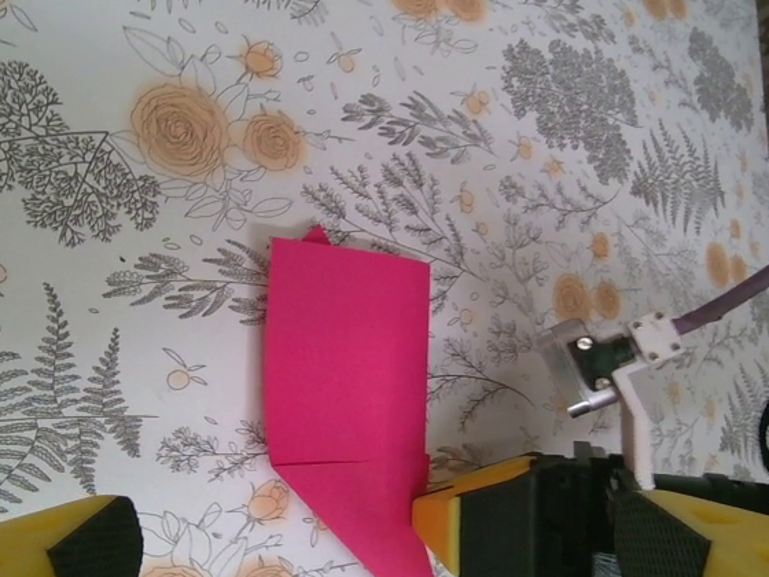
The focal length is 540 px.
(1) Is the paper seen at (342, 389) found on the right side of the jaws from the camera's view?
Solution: No
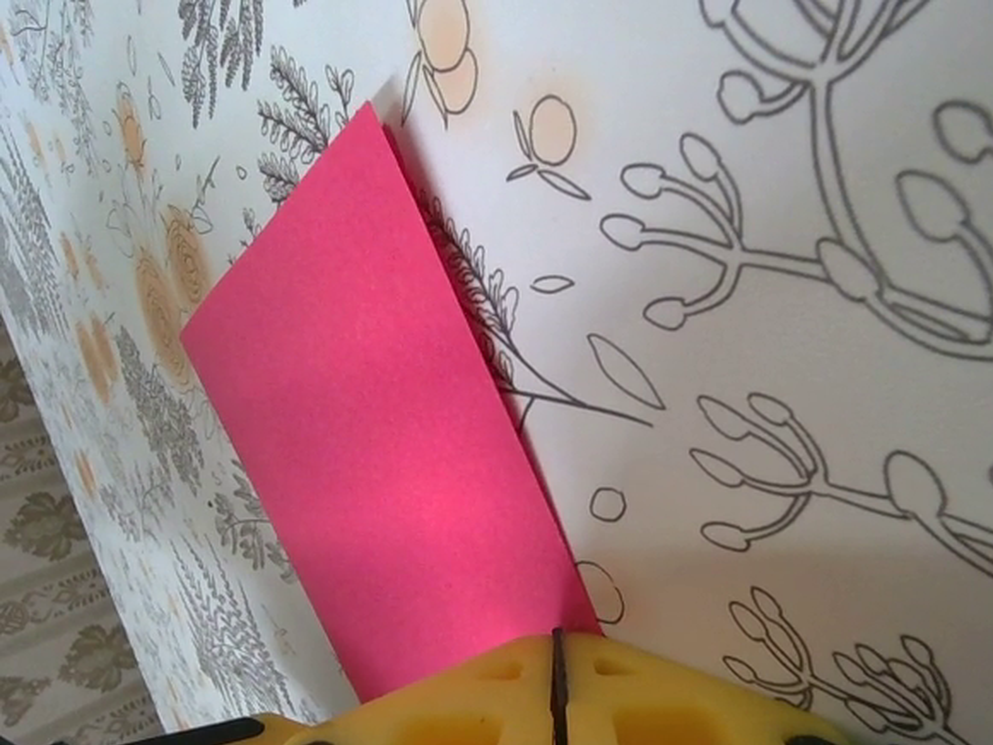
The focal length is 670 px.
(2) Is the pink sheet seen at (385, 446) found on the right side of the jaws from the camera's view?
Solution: No
